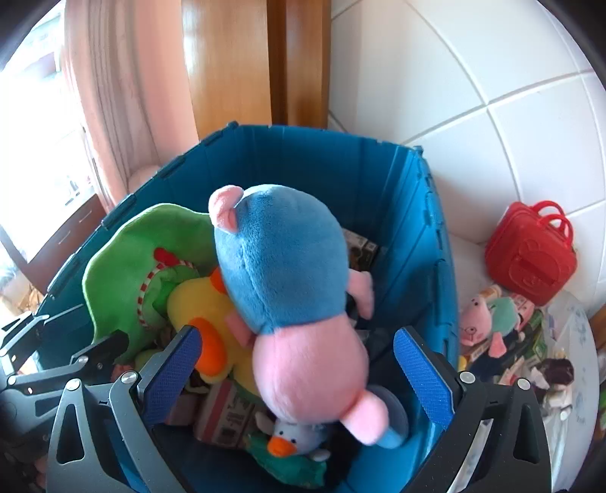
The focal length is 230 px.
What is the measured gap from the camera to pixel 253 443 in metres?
0.172

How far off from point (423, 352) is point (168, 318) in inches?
8.40

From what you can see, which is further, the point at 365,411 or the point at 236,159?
the point at 236,159

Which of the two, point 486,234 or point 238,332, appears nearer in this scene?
point 238,332

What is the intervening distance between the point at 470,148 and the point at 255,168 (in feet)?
1.813

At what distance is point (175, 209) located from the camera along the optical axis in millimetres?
160

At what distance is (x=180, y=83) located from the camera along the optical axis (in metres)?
0.601

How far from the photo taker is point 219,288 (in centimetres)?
18.9

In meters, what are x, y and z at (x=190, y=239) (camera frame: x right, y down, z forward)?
(-0.095, -0.017, 0.188)

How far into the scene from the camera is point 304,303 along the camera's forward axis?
0.133m

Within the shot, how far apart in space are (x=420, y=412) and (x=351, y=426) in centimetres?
5.1

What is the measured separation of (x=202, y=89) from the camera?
470 millimetres

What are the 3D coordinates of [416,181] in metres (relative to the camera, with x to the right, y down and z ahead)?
(0.169, -0.113, 0.296)

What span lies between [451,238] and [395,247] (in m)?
0.428

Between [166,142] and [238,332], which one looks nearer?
[238,332]

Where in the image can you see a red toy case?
[530,261]

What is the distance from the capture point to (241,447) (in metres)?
0.230

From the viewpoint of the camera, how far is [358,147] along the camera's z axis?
1.277 feet

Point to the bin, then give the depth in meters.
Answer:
(416, 242), 0.243 meters
